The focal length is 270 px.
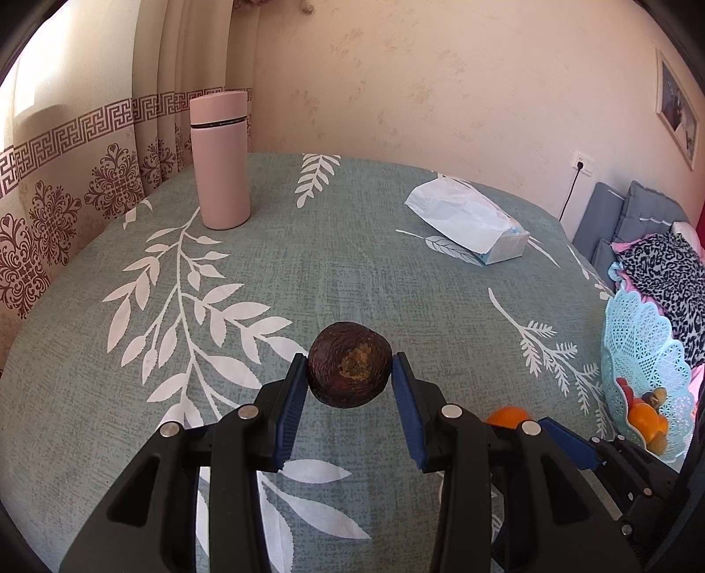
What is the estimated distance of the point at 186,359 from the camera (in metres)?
0.166

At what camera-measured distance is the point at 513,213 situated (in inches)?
16.83

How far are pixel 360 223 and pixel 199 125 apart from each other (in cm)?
22.2

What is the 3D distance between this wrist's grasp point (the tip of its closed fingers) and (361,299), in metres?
0.108

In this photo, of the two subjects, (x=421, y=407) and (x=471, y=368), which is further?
(x=471, y=368)

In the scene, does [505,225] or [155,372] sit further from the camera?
[505,225]

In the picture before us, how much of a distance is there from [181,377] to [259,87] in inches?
40.28

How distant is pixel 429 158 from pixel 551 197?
0.695 m

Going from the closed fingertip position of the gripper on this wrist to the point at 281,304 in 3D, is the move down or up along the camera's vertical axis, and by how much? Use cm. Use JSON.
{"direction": "up", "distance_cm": 2.4}

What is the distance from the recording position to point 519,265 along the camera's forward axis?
309mm

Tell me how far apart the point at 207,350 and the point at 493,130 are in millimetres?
1192

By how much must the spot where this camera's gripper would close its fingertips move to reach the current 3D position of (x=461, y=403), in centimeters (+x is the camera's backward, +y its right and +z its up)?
(-4.2, 8.1, -4.6)

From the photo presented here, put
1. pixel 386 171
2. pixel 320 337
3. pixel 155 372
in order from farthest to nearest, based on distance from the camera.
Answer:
1. pixel 386 171
2. pixel 155 372
3. pixel 320 337

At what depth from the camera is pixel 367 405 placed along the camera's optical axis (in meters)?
0.166

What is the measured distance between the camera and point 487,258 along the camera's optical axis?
0.294m

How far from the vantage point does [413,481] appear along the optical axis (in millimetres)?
129

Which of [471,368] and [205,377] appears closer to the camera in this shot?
[205,377]

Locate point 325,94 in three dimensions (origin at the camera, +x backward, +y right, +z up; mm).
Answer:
(-789, -88, 708)

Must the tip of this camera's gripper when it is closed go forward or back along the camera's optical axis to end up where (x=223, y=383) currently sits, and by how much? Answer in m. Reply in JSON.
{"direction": "forward", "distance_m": 0.030}

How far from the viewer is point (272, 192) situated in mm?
365

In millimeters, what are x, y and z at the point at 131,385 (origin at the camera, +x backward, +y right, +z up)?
(-139, -157, -68)

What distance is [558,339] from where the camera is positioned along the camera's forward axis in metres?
0.224

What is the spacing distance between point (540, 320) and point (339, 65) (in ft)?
3.237

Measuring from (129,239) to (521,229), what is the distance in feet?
1.612

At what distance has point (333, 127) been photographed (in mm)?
873

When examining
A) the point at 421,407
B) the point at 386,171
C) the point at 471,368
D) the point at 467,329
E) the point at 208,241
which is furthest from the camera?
the point at 386,171

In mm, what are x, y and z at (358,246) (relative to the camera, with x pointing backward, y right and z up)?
(-289, 9, 48)
